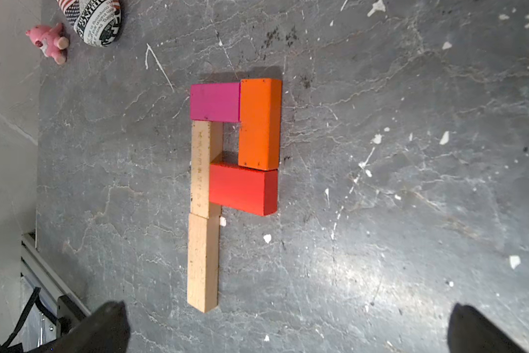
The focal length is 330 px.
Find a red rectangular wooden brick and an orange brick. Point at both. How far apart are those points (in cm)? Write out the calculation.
Red rectangular wooden brick: pixel (242, 187), depth ≈ 24.6 cm
Orange brick: pixel (259, 136), depth ≈ 23.6 cm
Offset in the image plane ≈ 3.8 cm
Depth offset = 24.6 - 23.6 = 1.0 cm
Distance = √(offset in the image plane² + depth offset²) = √(3.8² + 1.0²) = 3.9 cm
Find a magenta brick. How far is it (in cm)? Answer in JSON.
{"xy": [213, 99], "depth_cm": 26.5}
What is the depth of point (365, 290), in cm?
20.3
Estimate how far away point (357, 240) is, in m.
0.206
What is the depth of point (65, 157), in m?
0.496
